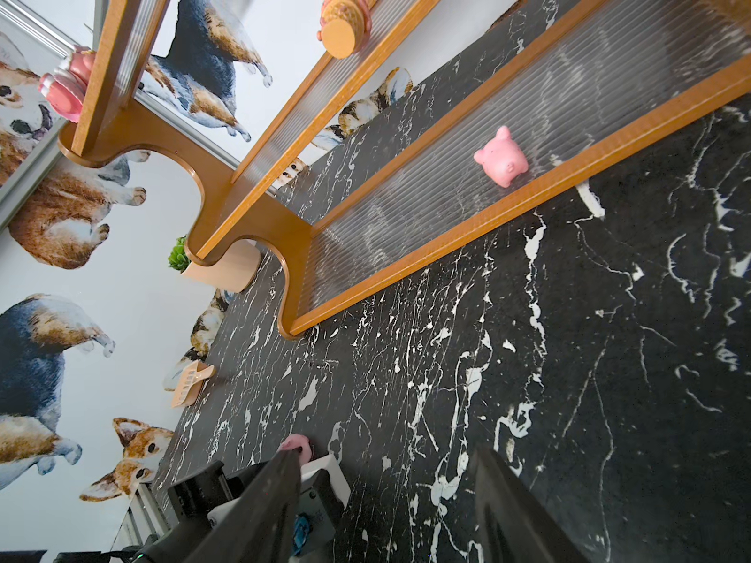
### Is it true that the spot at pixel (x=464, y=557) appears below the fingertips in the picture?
Yes.

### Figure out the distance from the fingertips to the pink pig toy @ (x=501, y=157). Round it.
Around 9 inches, I'd say.

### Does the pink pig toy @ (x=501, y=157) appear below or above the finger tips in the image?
In the image, the pink pig toy @ (x=501, y=157) is above the finger tips.

